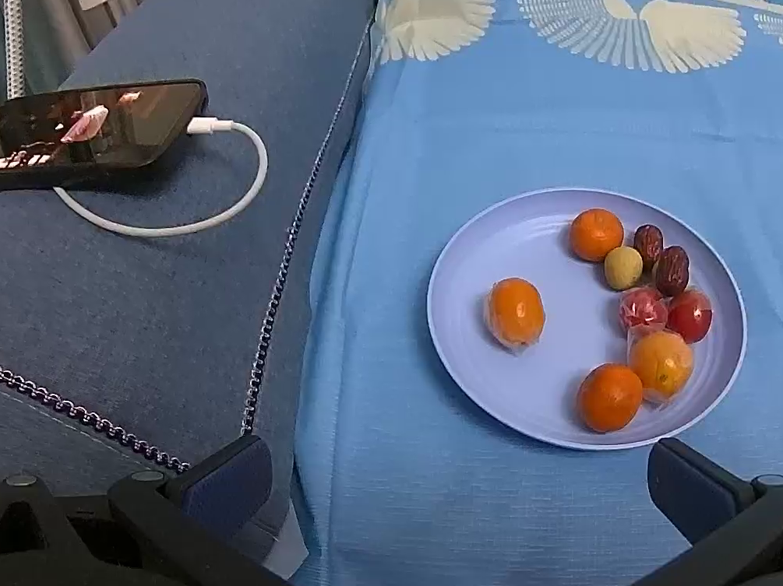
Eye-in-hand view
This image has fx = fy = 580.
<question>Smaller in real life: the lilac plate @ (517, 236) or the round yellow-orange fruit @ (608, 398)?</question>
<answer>the round yellow-orange fruit</answer>
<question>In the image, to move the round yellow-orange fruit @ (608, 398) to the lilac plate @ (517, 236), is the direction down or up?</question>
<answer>up</answer>
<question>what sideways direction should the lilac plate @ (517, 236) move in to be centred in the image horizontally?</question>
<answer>left</answer>
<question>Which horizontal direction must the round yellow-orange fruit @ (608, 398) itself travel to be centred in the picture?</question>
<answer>left</answer>
